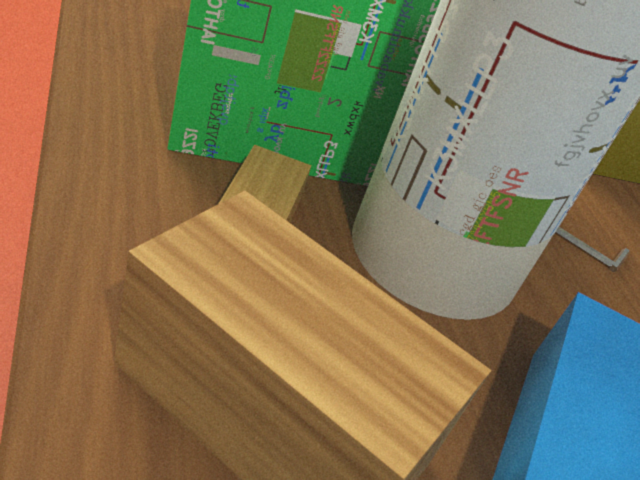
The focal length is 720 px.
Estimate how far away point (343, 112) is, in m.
0.31
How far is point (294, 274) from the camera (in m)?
0.21
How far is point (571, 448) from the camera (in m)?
0.20
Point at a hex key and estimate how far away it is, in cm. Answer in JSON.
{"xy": [593, 252], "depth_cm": 34.3}
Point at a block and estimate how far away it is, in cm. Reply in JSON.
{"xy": [286, 352], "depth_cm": 18.5}
